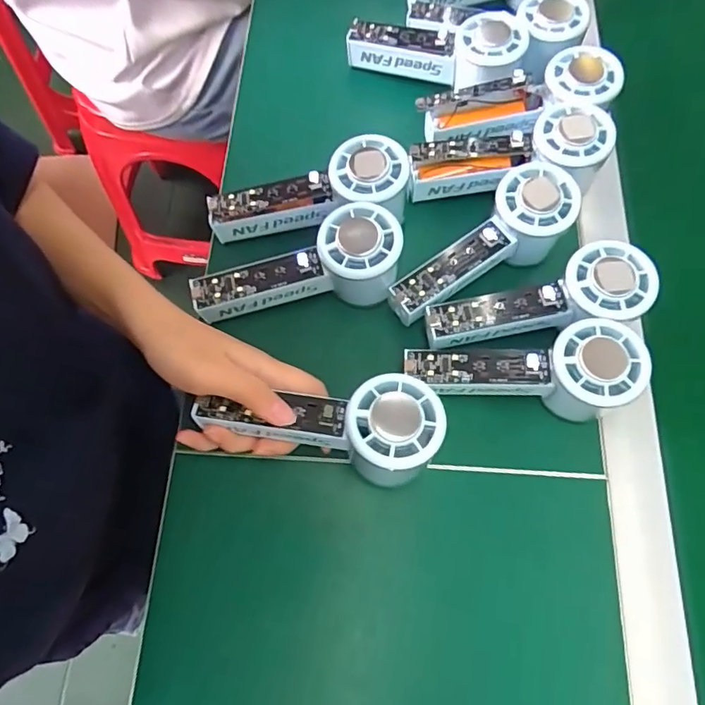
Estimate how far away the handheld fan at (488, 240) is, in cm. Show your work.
Opposite edges: (404, 325), (565, 171)
Physical size: about 16.7 cm
Apparent size = sqrt((565 - 404)^2 + (325 - 171)^2) = 223 px
Focal length: about 510 px
Distance from the camera = focal length * physical size / apparent size = 510 * 16.7 / 223 = 38.2 cm
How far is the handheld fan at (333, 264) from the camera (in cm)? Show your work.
Opposite edges: (189, 280), (399, 258)
Physical size: about 15.3 cm
Apparent size = sqrt((399 - 189)^2 + (280 - 258)^2) = 211 px
Distance from the camera = focal length * physical size / apparent size = 510 * 15.3 / 211 = 37.0 cm
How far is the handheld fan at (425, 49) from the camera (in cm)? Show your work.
Opposite edges: (347, 56), (528, 47)
Physical size: about 15.5 cm
Apparent size = sqrt((528 - 347)^2 + (56 - 47)^2) = 181 px
Distance from the camera = focal length * physical size / apparent size = 510 * 15.5 / 181 = 43.7 cm
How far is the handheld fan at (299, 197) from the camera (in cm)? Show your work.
Opposite edges: (206, 200), (411, 174)
Physical size: about 15.4 cm
Apparent size = sqrt((411 - 206)^2 + (200 - 174)^2) = 207 px
Distance from the camera = focal length * physical size / apparent size = 510 * 15.4 / 207 = 37.9 cm
